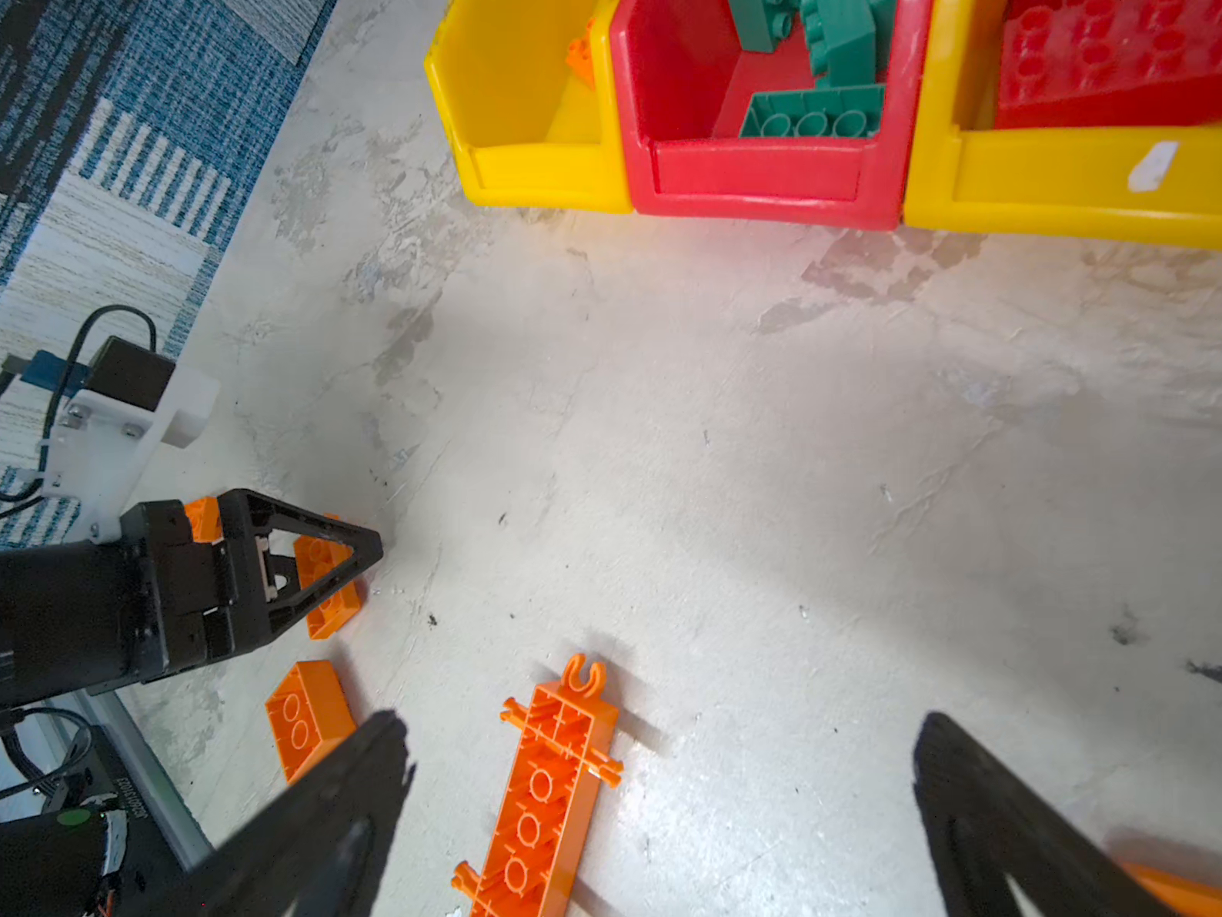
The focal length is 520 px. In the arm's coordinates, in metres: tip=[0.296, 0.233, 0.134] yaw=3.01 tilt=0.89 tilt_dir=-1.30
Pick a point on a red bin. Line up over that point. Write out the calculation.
Red bin: at (686, 75)
Spot straight below the gripper: (792, 697)
Offset right in the picture: about -0.015 m
Offset up in the picture: about 0.252 m
Picture right, in the arm's axes = (cos(yaw), sin(yaw)) = (cos(3.01), sin(3.01)) = (-0.991, 0.131)
Picture up, in the arm's axes = (-sin(yaw), cos(yaw)) = (-0.131, -0.991)
Move = offset right * picture right + offset up * picture up = -0.015 * (-0.991, 0.131) + 0.252 * (-0.131, -0.991) = (-0.018, -0.252) m
Goal = tip + move = (0.296, 0.233) + (-0.018, -0.252) = (0.278, -0.019) m
Length of the move = sqrt((-0.018)^2 + (-0.252)^2) = 0.253 m
Lined up already (within 0.02 m)? 0.253 >= 0.02, so no
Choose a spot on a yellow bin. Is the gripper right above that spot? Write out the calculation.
Yellow bin: at (527, 123)
Spot straight below the gripper: (792, 697)
Offset right in the picture: about -0.127 m
Offset up in the picture: about 0.301 m
Picture right, in the arm's axes = (cos(yaw), sin(yaw)) = (cos(3.01), sin(3.01)) = (-0.991, 0.131)
Picture up, in the arm's axes = (-sin(yaw), cos(yaw)) = (-0.131, -0.991)
Move = offset right * picture right + offset up * picture up = -0.127 * (-0.991, 0.131) + 0.301 * (-0.131, -0.991) = (0.086, -0.315) m
Goal = tip + move = (0.296, 0.233) + (0.086, -0.315) = (0.382, -0.082) m
Length of the move = sqrt(0.086^2 + (-0.315)^2) = 0.327 m
Lined up (within 0.02 m)? 0.327 >= 0.02, so no
